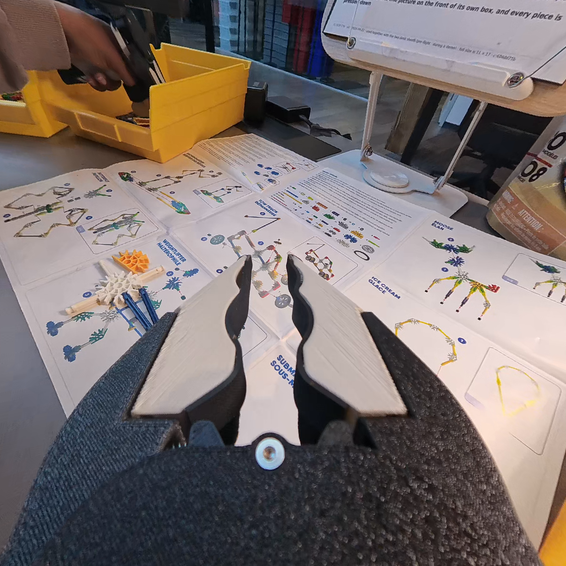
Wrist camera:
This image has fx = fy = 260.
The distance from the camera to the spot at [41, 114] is 0.394 m.
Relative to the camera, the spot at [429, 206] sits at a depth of 0.402 m.
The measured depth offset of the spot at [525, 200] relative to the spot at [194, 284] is 0.096 m.
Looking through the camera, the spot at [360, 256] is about 0.309 m away.
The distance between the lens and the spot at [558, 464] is 0.176 m.
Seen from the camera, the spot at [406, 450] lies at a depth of 0.057 m.
